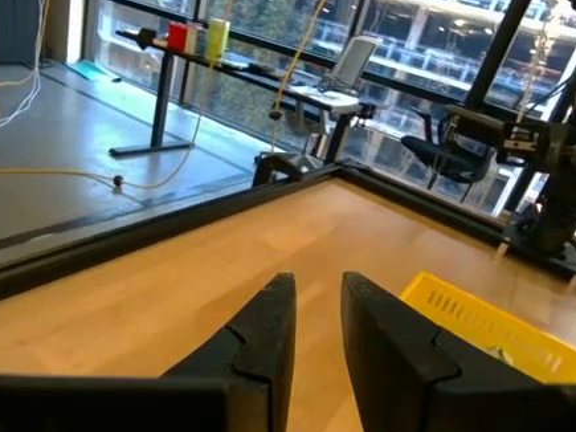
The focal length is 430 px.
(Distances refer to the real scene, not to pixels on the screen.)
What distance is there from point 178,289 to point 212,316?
43 mm

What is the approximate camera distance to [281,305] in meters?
0.083

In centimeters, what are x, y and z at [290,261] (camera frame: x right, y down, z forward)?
(0.2, 5.1, 48.5)

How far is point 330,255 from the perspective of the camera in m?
0.526

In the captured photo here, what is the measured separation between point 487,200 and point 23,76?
3963 millimetres

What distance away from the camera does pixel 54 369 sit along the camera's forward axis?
269mm

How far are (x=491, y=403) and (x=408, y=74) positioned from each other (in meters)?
3.466

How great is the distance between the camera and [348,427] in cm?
29.9

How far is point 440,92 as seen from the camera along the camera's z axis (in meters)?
3.174

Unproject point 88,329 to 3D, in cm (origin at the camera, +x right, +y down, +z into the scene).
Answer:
(-14.7, 8.3, 30.7)

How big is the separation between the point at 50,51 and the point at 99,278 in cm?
474.1

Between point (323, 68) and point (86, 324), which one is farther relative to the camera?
point (323, 68)

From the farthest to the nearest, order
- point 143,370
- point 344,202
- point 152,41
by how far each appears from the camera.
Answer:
point 152,41 → point 344,202 → point 143,370

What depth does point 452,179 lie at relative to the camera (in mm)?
2792

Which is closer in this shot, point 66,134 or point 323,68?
point 66,134

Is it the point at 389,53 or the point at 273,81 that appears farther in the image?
the point at 389,53

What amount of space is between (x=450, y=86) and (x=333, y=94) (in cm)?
124.4

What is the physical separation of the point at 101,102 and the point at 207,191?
180.0cm

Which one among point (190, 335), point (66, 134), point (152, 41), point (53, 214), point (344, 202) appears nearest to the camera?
point (190, 335)

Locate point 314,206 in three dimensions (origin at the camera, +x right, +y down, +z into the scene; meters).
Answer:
(0.040, -0.015, 0.660)

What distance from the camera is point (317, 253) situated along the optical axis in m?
0.521

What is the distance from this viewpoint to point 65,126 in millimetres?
3030

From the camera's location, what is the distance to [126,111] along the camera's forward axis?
3.738 metres
